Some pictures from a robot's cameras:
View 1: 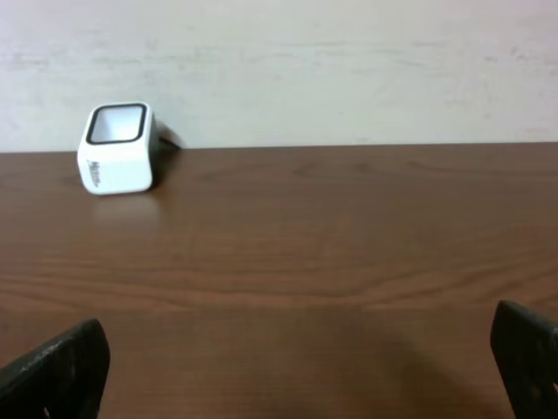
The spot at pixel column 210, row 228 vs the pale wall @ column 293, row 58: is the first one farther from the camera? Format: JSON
{"result": false}
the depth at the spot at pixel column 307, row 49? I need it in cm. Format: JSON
{"result_cm": 53.8}
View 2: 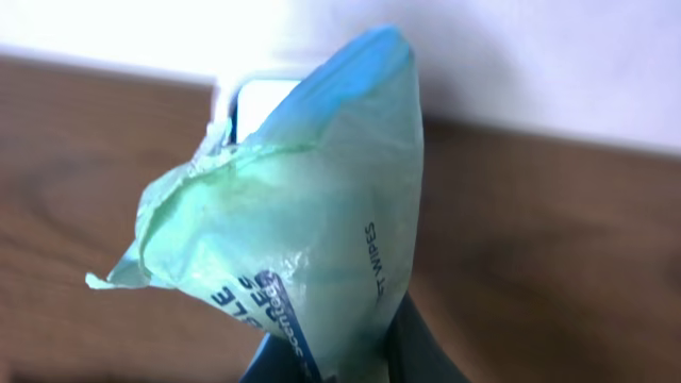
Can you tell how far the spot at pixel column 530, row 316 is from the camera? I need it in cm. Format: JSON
{"result_cm": 22.0}
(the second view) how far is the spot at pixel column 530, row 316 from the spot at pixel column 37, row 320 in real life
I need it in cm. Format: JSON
{"result_cm": 31.2}
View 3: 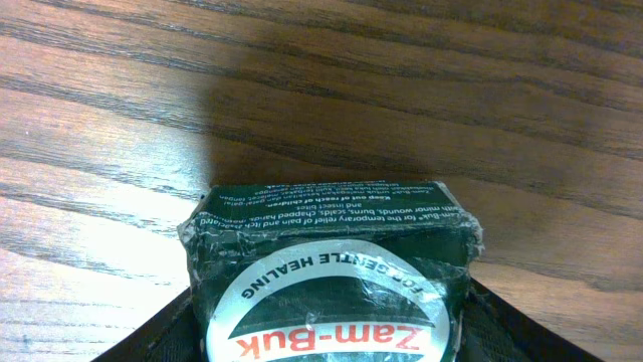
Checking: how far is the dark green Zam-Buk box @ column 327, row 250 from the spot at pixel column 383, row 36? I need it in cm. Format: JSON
{"result_cm": 5.1}
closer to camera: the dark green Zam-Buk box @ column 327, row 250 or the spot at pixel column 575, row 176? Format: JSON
{"result": "dark green Zam-Buk box @ column 327, row 250"}
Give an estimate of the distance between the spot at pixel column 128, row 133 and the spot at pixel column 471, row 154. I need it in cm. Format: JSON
{"result_cm": 9.0}
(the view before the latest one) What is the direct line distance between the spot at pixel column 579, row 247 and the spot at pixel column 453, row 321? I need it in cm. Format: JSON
{"result_cm": 10.5}
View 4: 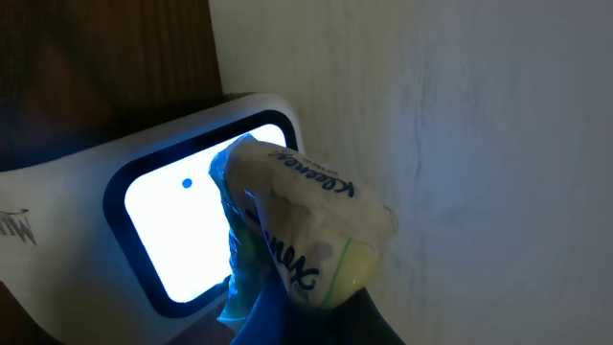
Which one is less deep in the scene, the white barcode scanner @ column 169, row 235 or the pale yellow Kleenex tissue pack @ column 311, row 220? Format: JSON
{"result": "pale yellow Kleenex tissue pack"}
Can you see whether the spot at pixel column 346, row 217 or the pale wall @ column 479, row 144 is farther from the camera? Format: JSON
{"result": "pale wall @ column 479, row 144"}
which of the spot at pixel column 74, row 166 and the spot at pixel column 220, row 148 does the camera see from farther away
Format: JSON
{"result": "spot at pixel column 220, row 148"}
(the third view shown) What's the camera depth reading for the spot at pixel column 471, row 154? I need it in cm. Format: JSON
{"result_cm": 8.8}
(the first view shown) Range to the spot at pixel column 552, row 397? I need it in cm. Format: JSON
{"result_cm": 7.6}
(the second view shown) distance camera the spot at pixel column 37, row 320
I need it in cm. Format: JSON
{"result_cm": 21.5}
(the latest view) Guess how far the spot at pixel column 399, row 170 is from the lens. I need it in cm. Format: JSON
{"result_cm": 17.2}
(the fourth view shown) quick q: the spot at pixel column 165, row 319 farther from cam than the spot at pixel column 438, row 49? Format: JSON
{"result": false}
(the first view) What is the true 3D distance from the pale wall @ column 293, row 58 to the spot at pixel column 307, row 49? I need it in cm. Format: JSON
{"result_cm": 2.4}
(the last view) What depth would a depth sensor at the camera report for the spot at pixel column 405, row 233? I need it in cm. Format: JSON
{"result_cm": 18.2}
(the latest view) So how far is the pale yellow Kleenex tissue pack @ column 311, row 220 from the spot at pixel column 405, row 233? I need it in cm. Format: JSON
{"result_cm": 12.4}
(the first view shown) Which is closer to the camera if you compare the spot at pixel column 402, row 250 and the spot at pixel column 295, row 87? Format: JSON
{"result": "spot at pixel column 402, row 250"}
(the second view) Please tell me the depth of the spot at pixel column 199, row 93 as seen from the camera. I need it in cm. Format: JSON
{"result_cm": 27.5}
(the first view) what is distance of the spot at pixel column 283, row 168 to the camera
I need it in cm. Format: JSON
{"result_cm": 54.7}
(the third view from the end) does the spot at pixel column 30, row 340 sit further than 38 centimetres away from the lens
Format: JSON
{"result": false}
